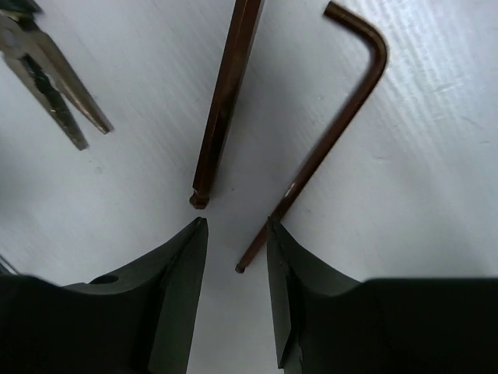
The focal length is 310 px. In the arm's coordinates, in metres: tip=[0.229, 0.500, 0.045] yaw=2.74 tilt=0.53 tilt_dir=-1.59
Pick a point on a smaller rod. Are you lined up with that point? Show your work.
Smaller rod: at (356, 25)
Where the gripper would land: (246, 206)
Gap right in the image ≈ 0.046 m
Gap up in the image ≈ 0.088 m
Image right, in the arm's axes = (cos(yaw), sin(yaw)) = (cos(2.74), sin(2.74)) = (-0.920, 0.391)
Image up, in the arm's axes = (-sin(yaw), cos(yaw)) = (-0.391, -0.920)
Move = gap right × image right + gap up × image up = 0.046 × (-0.920, 0.391) + 0.088 × (-0.391, -0.920) = (-0.077, -0.063) m
Target = tip + move = (0.229, 0.500) + (-0.077, -0.063) = (0.152, 0.437) m
Distance to move = √((-0.077)² + (-0.063)²) = 0.099 m
Lined up (within 0.02 m)? 0.099 ≥ 0.02, so no
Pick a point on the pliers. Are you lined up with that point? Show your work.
Pliers: at (32, 54)
Where the gripper would land: (246, 206)
Gap right in the image ≈ -0.102 m
Gap up in the image ≈ 0.077 m
Image right, in the arm's axes = (cos(yaw), sin(yaw)) = (cos(2.74), sin(2.74)) = (-0.920, 0.391)
Image up, in the arm's axes = (-sin(yaw), cos(yaw)) = (-0.391, -0.920)
Move = gap right × image right + gap up × image up = -0.102 × (-0.920, 0.391) + 0.077 × (-0.391, -0.920) = (0.064, -0.111) m
Target = tip + move = (0.229, 0.500) + (0.064, -0.111) = (0.293, 0.389) m
Distance to move = √(0.064² + (-0.111)²) = 0.128 m
Lined up (within 0.02 m)? 0.128 ≥ 0.02, so no
